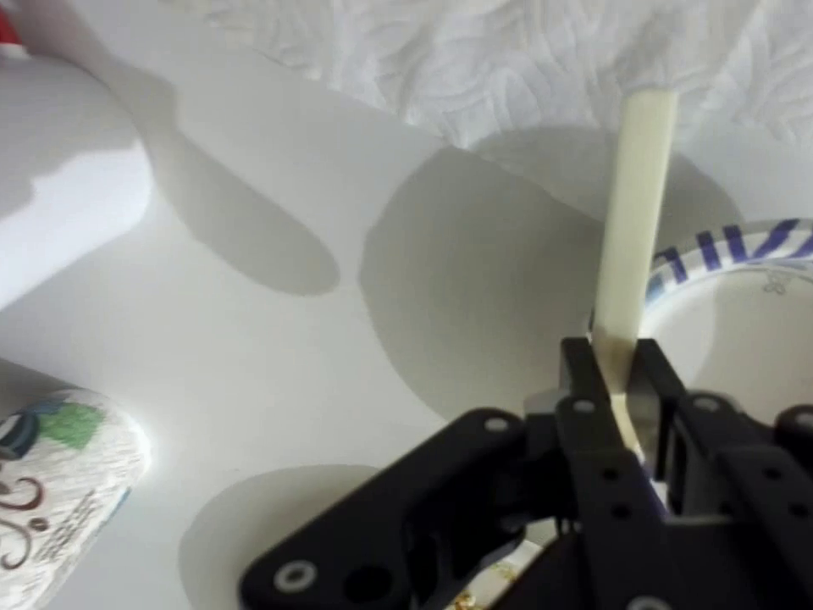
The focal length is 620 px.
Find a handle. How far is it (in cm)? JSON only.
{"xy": [637, 204], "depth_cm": 14.5}
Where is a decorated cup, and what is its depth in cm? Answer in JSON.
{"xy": [38, 499], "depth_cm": 25.1}
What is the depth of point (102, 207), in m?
0.227
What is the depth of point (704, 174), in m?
0.220
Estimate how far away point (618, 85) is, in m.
0.210
